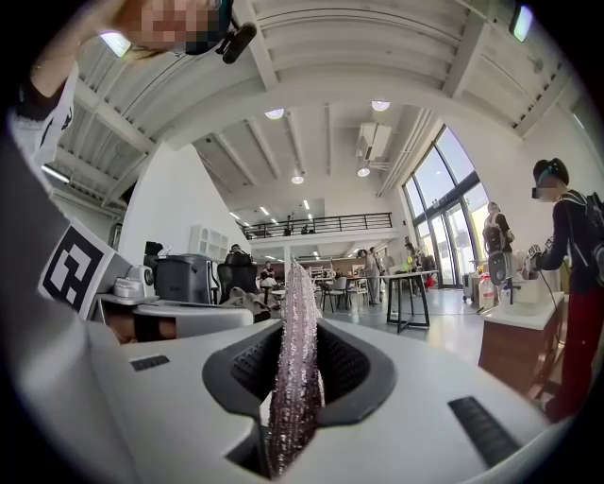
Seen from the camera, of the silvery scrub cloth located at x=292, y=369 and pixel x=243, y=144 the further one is pixel x=243, y=144.
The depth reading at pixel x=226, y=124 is 1.08 m.
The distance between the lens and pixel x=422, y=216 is 4.30 m.
